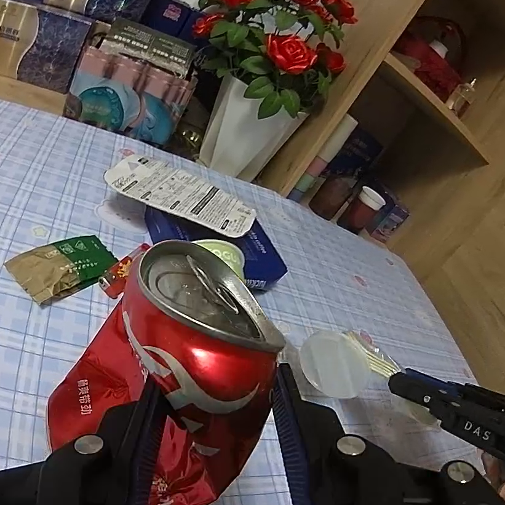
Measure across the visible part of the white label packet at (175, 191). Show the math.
Physical size ≈ 16.9 cm
Edges: (113, 166), (253, 223)
Size in pixels = sqrt((253 - 113)^2 + (223 - 166)^2) = 151 px
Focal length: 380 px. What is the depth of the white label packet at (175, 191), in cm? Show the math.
Distance from the camera = focal length * physical size / size in pixels = 380 * 16.9 / 151 = 42.5 cm
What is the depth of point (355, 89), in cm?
57.8
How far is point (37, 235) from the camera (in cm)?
34.2
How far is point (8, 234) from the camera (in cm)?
32.1
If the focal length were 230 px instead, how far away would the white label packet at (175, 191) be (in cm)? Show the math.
Distance from the camera = focal length * physical size / size in pixels = 230 * 16.9 / 151 = 25.7 cm
